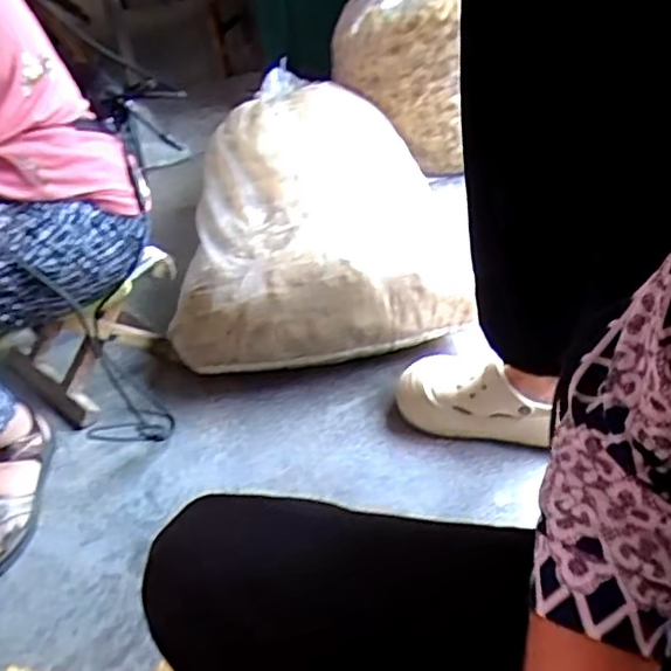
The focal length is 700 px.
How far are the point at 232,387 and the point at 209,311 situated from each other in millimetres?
125

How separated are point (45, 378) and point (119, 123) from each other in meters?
0.409

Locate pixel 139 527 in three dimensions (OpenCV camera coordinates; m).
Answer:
(-0.240, 0.236, 0.860)

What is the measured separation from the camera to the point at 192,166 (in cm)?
169.0

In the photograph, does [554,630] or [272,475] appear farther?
[272,475]

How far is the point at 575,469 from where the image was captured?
31.6 centimetres

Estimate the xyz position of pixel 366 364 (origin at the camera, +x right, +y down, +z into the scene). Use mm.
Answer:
(46, 43, 1052)

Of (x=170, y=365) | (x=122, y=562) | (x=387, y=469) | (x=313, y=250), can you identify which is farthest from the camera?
(x=170, y=365)

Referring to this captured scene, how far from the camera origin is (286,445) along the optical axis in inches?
37.02

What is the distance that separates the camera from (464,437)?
93.5 cm

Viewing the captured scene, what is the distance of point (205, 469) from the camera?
94.0 cm

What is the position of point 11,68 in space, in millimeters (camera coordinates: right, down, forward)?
(-344, -283, 744)

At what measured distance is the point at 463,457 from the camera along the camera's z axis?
0.909 metres

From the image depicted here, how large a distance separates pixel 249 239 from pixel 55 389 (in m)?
0.371

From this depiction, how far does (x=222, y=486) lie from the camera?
0.912 metres

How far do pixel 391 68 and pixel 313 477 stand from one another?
880 mm

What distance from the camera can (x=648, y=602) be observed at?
291 mm

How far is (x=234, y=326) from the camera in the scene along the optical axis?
0.985 meters

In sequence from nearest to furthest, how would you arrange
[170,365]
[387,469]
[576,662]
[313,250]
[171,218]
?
1. [576,662]
2. [387,469]
3. [313,250]
4. [170,365]
5. [171,218]

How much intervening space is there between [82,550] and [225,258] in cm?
43.9

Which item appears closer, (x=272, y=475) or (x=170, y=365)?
(x=272, y=475)

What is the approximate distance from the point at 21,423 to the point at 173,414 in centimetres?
21.1

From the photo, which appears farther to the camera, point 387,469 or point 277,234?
point 277,234
